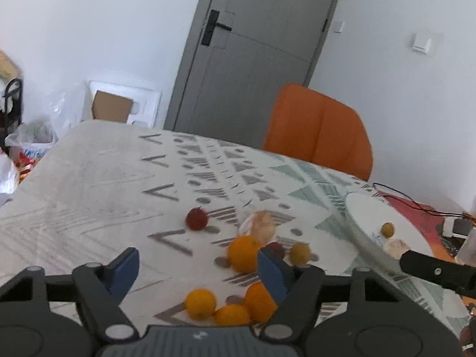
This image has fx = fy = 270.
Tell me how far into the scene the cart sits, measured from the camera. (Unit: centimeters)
The cart sits about 138.7 cm away.

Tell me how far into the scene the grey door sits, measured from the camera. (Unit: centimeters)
The grey door sits about 148.4 cm away.

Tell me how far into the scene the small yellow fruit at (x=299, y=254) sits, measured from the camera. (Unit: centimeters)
The small yellow fruit at (x=299, y=254) sits about 28.3 cm away.

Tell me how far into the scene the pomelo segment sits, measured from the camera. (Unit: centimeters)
The pomelo segment sits about 31.4 cm away.

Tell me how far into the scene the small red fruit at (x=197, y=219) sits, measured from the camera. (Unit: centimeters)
The small red fruit at (x=197, y=219) sits about 29.1 cm away.

